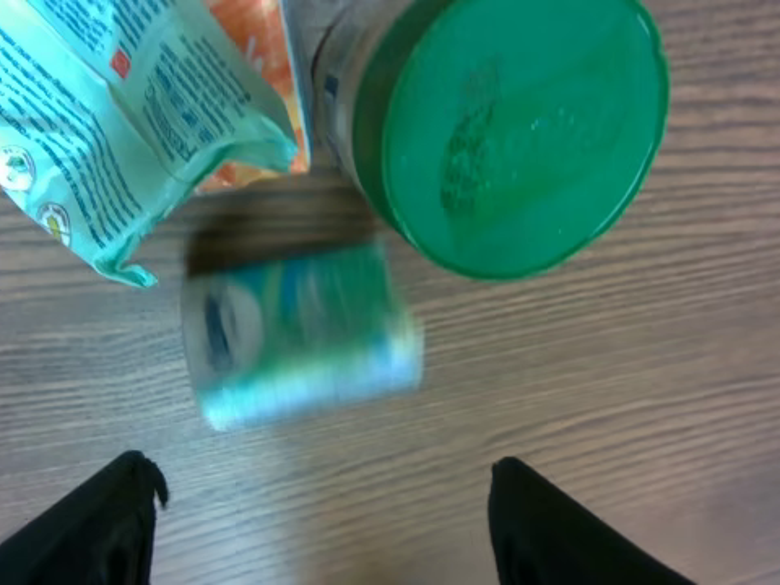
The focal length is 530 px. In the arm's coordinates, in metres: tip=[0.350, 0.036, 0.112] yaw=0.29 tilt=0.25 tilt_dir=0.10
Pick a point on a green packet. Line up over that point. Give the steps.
Green packet: at (99, 96)
Spot straight below the gripper: (259, 243)
Error right in the picture ≈ -0.040 m
Error up in the picture ≈ 0.058 m
Picture right, in the arm's axes = (cos(yaw), sin(yaw)) = (cos(0.29), sin(0.29)) = (0.958, 0.286)
Picture up, in the arm's axes = (-sin(yaw), cos(yaw)) = (-0.286, 0.958)
Move = error right · picture right + error up · picture up = -0.040 · (0.958, 0.286) + 0.058 · (-0.286, 0.958) = (-0.055, 0.044) m
New position = tip + move = (0.350, 0.036) + (-0.055, 0.044) = (0.295, 0.080) m
Distance to move = √((-0.055)² + 0.044²) = 0.070 m
Lined up to begin with (within 0.02 m)? 0.070 ≥ 0.02, so no
